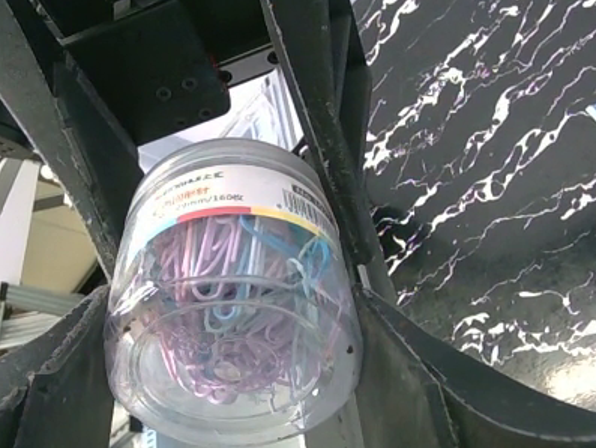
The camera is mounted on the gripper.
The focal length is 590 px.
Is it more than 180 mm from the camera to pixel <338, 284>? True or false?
false
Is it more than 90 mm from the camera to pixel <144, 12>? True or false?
true
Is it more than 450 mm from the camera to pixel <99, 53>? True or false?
false
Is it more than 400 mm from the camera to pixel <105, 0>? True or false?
false
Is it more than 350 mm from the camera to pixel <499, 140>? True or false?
true
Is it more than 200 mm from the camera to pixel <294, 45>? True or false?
false
